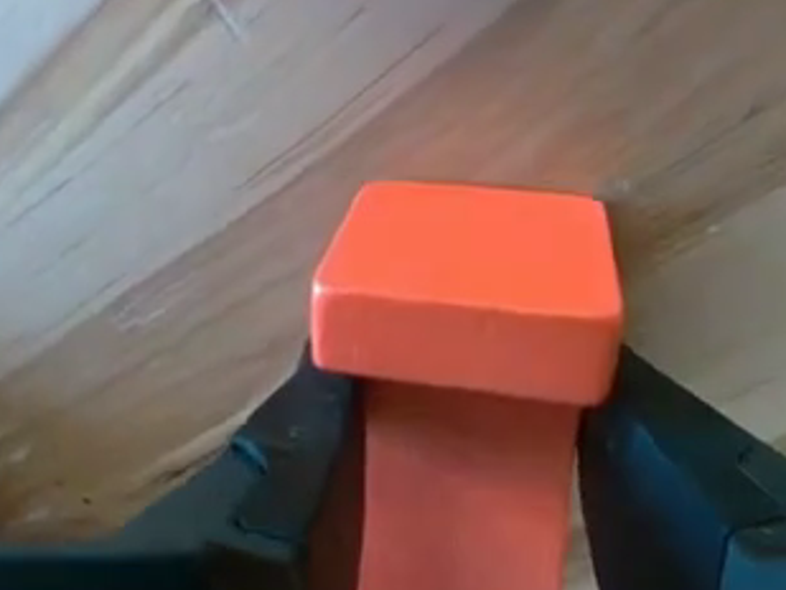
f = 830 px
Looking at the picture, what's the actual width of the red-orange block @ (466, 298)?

I'd say 3.0 cm.

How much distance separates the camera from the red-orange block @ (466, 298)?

Looks like 8.1 cm.

